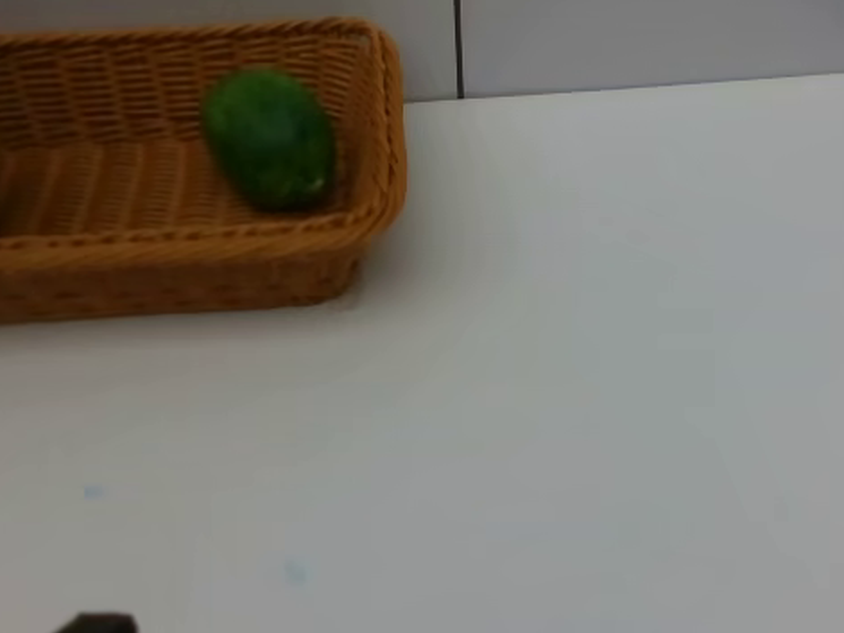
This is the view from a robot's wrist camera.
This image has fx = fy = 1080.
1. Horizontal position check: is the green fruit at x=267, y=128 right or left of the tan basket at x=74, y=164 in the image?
Right
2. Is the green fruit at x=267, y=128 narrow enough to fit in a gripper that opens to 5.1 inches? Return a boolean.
True
